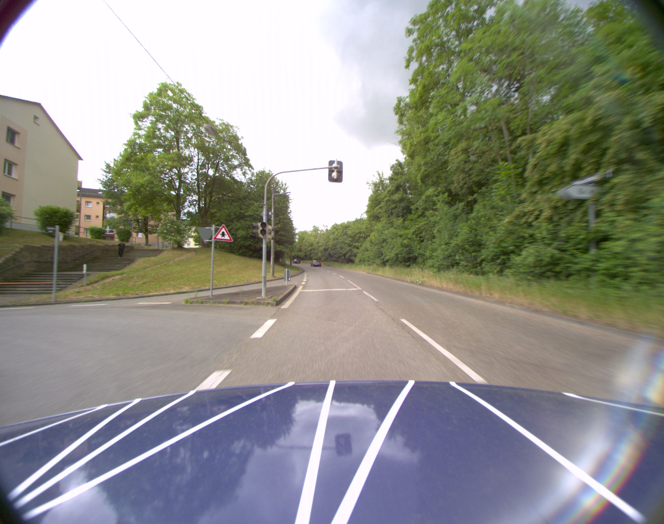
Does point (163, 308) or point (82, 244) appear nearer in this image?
point (163, 308)

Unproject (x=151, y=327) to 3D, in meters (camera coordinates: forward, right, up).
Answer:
(6.43, -5.01, -1.74)

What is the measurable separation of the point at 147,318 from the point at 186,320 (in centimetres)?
156

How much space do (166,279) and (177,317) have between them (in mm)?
12040

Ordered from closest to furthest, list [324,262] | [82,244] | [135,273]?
[135,273] < [82,244] < [324,262]

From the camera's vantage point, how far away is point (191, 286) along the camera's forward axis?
654 inches

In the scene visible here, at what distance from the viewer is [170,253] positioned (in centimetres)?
2631

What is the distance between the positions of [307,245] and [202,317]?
69588mm

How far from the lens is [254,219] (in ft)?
109

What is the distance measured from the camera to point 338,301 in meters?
9.80

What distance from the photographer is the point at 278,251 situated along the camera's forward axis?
34790mm

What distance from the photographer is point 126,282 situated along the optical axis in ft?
51.3

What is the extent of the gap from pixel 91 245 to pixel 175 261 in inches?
249

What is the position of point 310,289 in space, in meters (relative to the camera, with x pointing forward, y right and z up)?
(14.21, -1.36, -1.52)

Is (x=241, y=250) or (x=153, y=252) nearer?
(x=153, y=252)

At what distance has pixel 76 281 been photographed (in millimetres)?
14913

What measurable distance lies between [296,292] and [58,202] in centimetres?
2977

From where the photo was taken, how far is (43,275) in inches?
587

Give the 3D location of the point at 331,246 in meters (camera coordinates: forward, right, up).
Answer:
(48.58, -0.27, 3.78)

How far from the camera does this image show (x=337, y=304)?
9.11 metres

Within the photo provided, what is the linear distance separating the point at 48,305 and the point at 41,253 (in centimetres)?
784

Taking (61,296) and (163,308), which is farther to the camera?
(61,296)

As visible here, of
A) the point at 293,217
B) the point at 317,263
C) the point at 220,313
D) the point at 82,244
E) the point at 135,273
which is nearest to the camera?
the point at 220,313
